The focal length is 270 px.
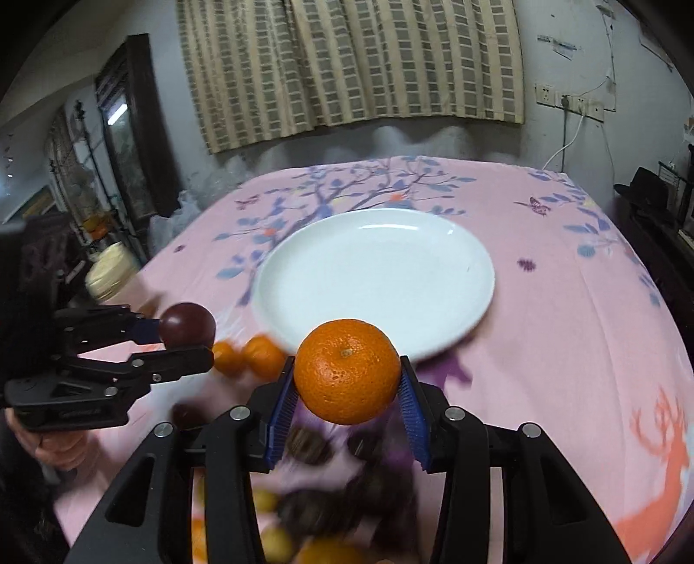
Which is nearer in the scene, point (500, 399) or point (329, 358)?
point (329, 358)

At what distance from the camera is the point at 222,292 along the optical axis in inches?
13.40

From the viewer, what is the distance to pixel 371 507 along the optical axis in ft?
0.41

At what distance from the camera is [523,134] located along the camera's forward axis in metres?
0.73

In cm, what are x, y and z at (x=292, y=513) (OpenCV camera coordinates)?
(-3.5, 13.6, 12.4)

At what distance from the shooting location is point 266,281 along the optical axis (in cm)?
29.4

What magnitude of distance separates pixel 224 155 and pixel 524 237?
142.2 cm

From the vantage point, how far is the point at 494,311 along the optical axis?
23.4cm

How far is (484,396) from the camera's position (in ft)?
0.58

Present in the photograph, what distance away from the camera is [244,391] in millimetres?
223

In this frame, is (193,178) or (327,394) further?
(193,178)

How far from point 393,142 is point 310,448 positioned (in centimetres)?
108.6

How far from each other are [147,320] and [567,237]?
49.6 centimetres

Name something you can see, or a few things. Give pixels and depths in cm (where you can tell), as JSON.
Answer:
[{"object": "plum", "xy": [186, 323], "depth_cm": 13.9}, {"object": "orange mandarin", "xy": [347, 370], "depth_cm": 9.6}, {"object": "pale jar", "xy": [111, 269]}, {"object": "pink tree-print tablecloth", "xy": [564, 303], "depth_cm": 21.5}]

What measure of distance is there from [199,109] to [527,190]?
1402 millimetres

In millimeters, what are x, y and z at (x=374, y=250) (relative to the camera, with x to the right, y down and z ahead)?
(33, -58, 338)

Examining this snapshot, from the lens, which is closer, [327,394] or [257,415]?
[257,415]

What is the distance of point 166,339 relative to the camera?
0.14 metres
